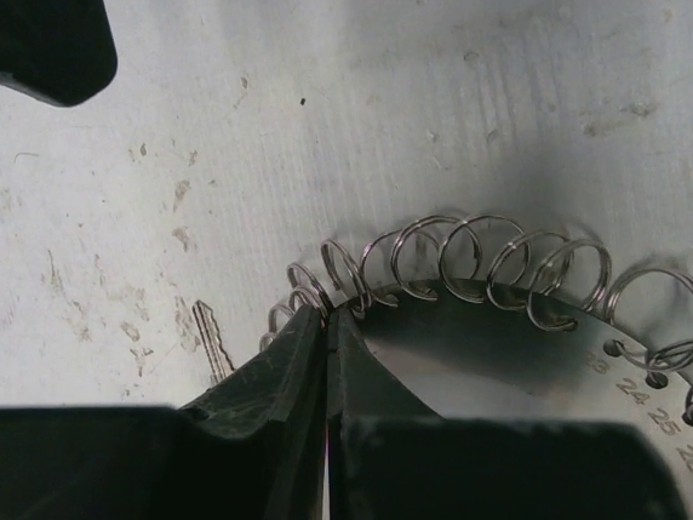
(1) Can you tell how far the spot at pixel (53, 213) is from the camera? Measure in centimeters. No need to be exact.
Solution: 21
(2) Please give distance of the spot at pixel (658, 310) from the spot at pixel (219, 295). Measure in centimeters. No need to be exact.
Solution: 13
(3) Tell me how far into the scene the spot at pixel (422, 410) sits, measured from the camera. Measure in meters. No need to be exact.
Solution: 0.08
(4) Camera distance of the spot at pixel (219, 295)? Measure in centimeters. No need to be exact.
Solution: 18
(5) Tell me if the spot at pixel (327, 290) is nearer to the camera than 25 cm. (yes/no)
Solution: Yes.
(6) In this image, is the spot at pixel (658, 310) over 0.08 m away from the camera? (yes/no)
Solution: Yes.
